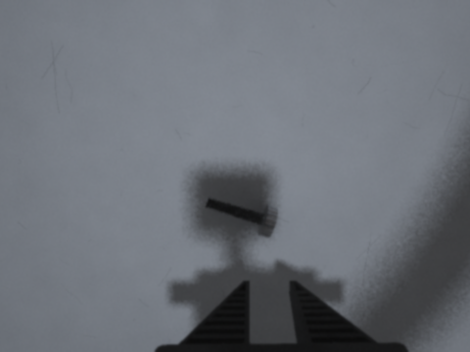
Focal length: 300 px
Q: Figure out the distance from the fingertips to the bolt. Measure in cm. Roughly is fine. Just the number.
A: 5
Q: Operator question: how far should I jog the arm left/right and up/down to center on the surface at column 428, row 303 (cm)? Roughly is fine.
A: 12 to the right and 5 down
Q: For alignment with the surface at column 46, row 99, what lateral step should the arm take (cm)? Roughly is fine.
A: 13 to the left
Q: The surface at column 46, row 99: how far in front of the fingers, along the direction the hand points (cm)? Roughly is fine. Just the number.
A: 6
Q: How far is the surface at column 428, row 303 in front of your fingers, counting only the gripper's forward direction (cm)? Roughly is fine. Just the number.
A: 5
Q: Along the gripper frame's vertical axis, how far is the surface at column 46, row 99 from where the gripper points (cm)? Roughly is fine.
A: 9 up
